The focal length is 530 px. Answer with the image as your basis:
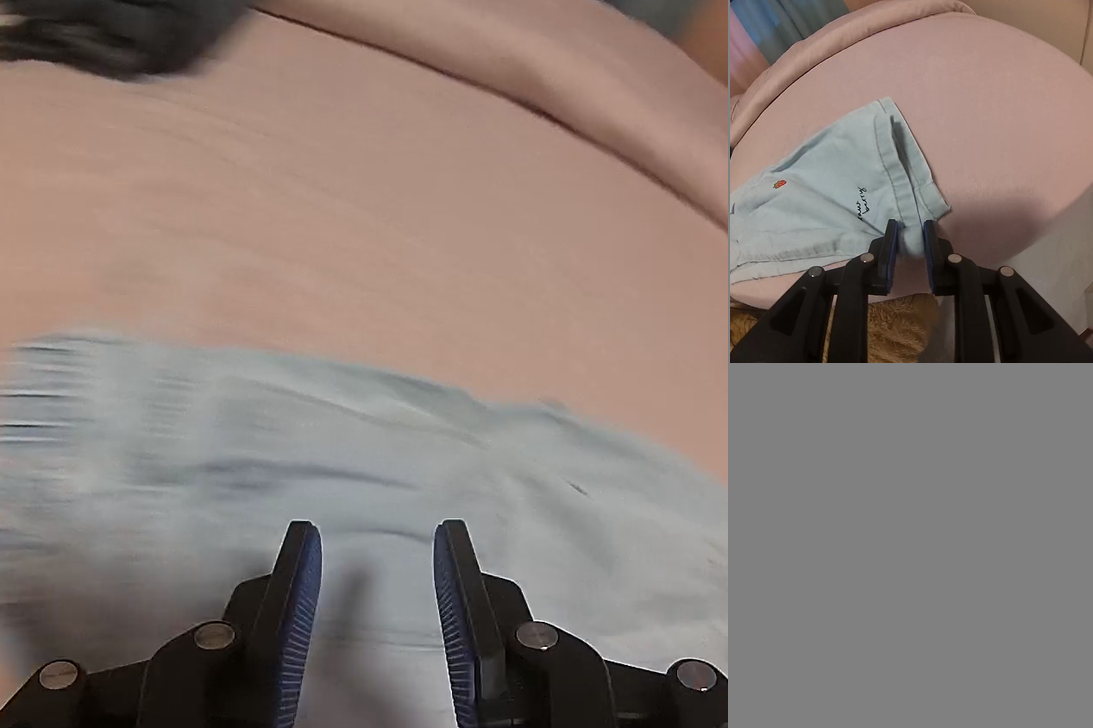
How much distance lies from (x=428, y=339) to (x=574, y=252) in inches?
6.64

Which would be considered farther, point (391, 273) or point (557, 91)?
point (557, 91)

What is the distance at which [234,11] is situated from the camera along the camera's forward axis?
0.357m

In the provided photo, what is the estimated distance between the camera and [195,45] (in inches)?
13.36

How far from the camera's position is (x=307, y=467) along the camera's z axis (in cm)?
20.7

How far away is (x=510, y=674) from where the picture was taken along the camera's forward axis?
0.233ft

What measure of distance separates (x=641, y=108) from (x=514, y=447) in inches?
18.88

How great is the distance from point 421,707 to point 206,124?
1.189 feet

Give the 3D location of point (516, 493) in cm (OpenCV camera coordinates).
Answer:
(6.9, 5.8, 22.8)

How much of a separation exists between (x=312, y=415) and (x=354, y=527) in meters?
0.050

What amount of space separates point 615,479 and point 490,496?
0.258ft

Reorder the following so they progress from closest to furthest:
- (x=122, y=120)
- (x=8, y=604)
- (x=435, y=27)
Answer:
(x=8, y=604)
(x=122, y=120)
(x=435, y=27)

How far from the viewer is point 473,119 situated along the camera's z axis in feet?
1.453

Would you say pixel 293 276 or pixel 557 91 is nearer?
pixel 293 276

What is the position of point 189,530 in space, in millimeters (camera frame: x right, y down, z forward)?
(-65, 61, 182)

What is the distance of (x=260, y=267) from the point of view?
26.8cm

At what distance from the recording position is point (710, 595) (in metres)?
0.232

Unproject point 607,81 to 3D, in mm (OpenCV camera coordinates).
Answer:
(266, -320, 486)

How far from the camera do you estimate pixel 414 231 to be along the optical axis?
32.2 centimetres

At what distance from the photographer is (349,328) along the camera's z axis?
262mm

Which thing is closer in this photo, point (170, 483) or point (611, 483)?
point (170, 483)

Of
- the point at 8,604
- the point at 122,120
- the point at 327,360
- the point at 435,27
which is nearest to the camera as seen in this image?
the point at 8,604

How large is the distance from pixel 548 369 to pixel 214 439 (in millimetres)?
188
